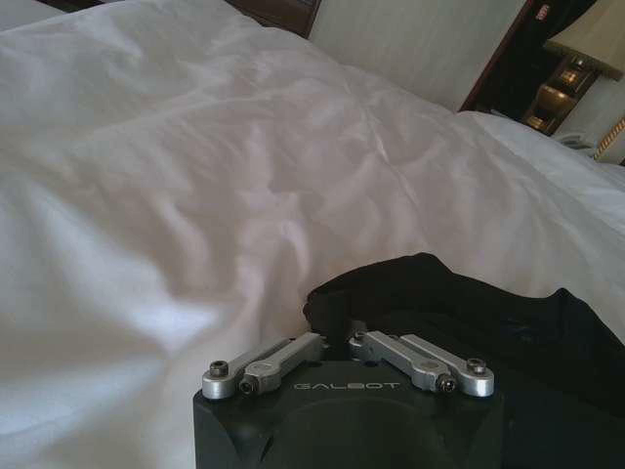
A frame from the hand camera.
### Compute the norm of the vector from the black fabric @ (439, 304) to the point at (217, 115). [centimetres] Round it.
~32 centimetres

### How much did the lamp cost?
The photo doesn't show what the lamp cost, so I can't tell.

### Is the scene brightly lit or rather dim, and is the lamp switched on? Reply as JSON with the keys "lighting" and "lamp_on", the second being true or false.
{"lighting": "rather dim", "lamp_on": false}

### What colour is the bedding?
The bedding is white.

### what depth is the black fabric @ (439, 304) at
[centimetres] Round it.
~31 centimetres

